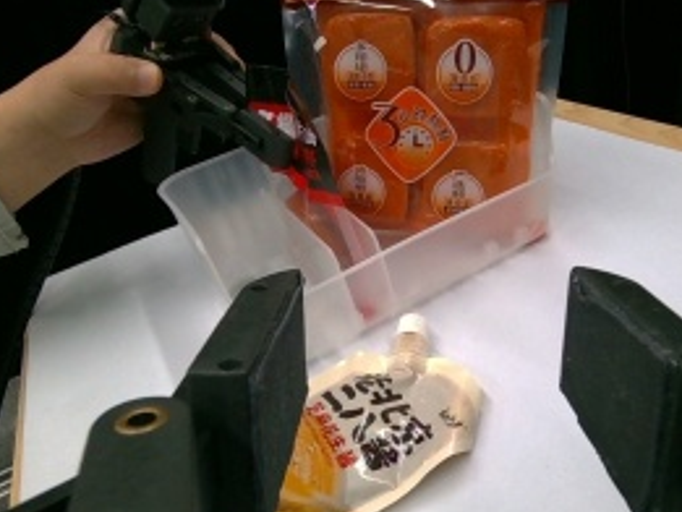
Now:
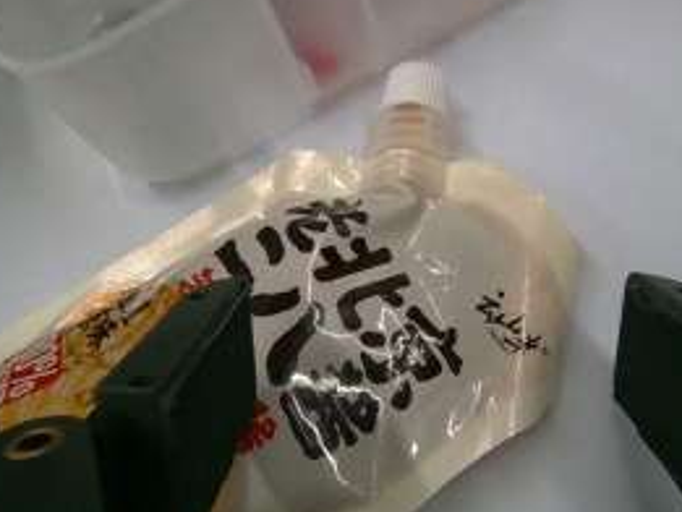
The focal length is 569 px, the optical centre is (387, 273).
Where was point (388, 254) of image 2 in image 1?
[401, 396]
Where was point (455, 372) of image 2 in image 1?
[430, 438]
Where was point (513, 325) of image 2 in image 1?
[452, 418]
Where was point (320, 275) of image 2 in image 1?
[372, 402]
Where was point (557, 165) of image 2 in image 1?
[477, 360]
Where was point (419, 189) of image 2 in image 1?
[414, 369]
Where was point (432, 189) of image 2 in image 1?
[420, 369]
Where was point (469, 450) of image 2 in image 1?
[432, 464]
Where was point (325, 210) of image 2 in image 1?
[372, 377]
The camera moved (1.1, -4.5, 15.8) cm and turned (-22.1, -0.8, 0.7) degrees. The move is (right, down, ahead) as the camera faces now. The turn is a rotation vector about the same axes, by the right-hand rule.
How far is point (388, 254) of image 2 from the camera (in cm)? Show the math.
In image 1: (401, 396)
Lens distortion: small
Corrected for the turn = (401, 396) rotated by (22.1, 0.8, -0.7) degrees = (409, 173)
Shift in y = 173 − 254 = -81 px
Pixels from centre = 173 − 273 = -100 px
Depth = (focal length × move down − pixels from centre × move ahead) ÷ shift = (569 × (-4.5) − (-100) × 15.8) ÷ (-81) = (-2560.5 − (-1580)) ÷ (-81) = -980.5 ÷ (-81) = 12.1 cm
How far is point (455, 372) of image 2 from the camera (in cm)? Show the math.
In image 1: (430, 438)
Lens distortion: small
Corrected for the turn = (430, 438) rotated by (22.1, 0.8, -0.7) degrees = (437, 213)
Shift in y = 213 − 372 = -159 px
Pixels from centre = 213 − 273 = -60 px
Depth = (focal length × move down − pixels from centre × move ahead) ÷ shift = (569 × (-4.5) − (-60) × 15.8) ÷ (-159) = (-2560.5 − (-948)) ÷ (-159) = -1612.5 ÷ (-159) = 10.1 cm
